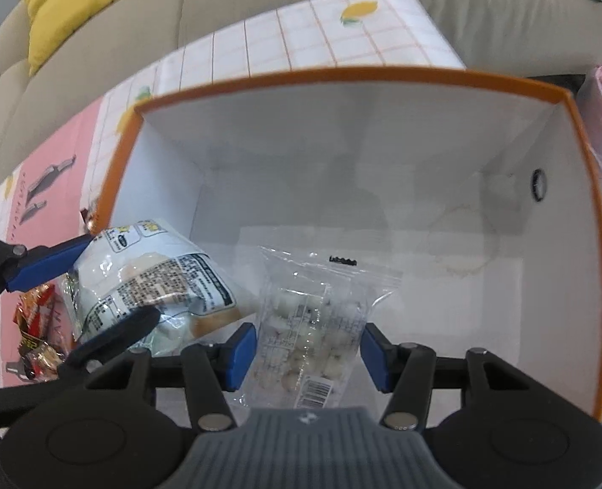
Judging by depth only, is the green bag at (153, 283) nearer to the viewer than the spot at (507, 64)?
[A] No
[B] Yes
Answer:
[B] Yes
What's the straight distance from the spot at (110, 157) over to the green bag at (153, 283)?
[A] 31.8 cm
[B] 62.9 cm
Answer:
[A] 31.8 cm
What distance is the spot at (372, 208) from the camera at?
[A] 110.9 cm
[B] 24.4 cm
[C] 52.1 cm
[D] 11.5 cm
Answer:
[B] 24.4 cm
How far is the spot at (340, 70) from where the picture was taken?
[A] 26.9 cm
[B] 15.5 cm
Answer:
[B] 15.5 cm
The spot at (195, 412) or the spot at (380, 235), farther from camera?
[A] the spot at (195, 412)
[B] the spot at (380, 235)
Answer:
[B] the spot at (380, 235)
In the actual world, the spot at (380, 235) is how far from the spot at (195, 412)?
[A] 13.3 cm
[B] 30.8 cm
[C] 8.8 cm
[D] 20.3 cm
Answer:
[D] 20.3 cm
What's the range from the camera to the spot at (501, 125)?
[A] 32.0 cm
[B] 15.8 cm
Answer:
[B] 15.8 cm
